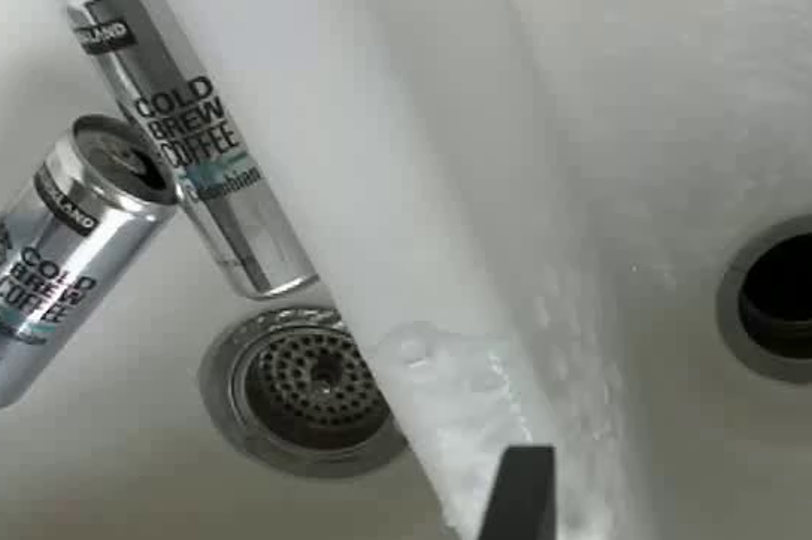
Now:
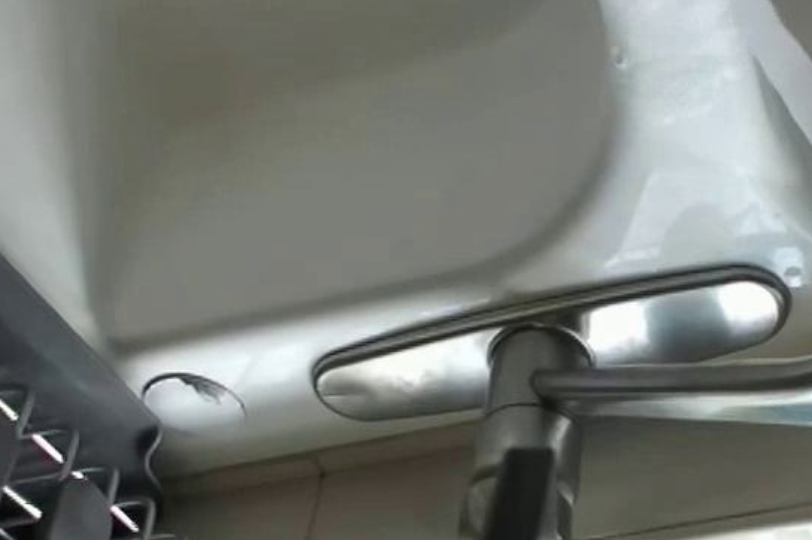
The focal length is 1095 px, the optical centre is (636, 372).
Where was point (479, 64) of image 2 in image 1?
out of view
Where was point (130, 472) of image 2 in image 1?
out of view
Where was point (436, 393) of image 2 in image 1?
out of view
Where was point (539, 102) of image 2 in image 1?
out of view
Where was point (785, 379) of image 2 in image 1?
out of view
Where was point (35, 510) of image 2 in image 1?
out of view
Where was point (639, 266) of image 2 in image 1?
out of view
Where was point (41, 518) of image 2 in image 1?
out of view
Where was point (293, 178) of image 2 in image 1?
out of view
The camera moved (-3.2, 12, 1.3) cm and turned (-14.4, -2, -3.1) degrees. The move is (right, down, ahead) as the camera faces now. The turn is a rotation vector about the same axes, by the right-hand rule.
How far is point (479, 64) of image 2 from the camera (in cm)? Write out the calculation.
Match in image 1: out of view, so can't triangulate
Depth ≈ 64.4 cm
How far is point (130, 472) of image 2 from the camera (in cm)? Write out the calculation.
Match in image 1: out of view, so can't triangulate
Depth ≈ 57.8 cm
